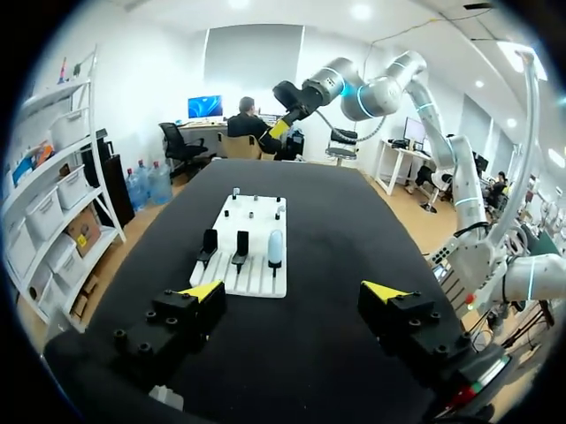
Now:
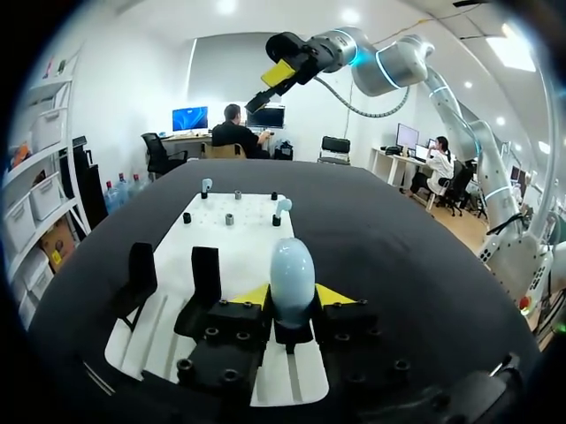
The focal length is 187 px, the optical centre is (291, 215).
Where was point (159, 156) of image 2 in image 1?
[177, 144]
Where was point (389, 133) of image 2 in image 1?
[397, 126]
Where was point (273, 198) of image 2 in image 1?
[278, 200]
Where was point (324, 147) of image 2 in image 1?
[332, 139]
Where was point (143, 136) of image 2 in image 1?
[161, 125]
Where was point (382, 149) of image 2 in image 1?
[389, 142]
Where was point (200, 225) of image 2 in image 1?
[234, 218]
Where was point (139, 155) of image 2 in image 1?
[156, 141]
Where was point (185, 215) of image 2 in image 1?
[225, 211]
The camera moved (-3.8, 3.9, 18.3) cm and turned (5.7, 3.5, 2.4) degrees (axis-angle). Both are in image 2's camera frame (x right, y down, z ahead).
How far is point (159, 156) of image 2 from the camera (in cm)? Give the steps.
In image 1: (177, 144)
Lens distortion: too large to triangulate
Depth by eye ≈ 165.4 cm
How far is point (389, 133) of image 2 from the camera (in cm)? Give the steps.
In image 1: (397, 126)
Lens distortion: too large to triangulate
Depth by eye ≈ 253.2 cm
